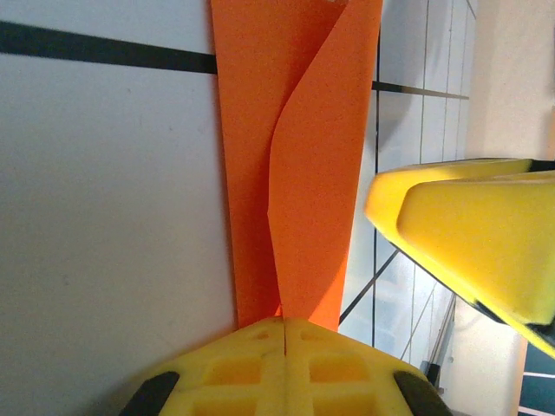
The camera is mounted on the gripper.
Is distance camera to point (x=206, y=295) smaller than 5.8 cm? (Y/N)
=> N
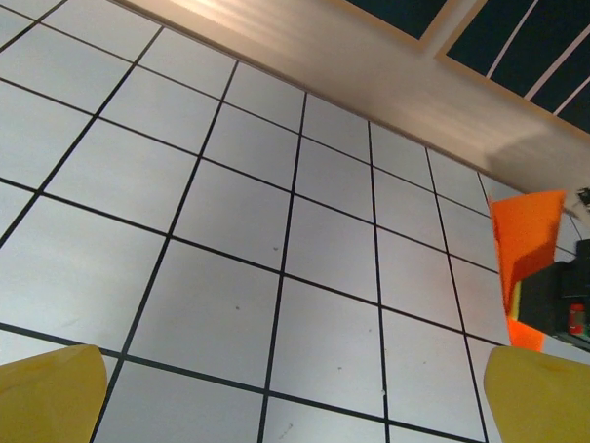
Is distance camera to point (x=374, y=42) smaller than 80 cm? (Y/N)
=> Y
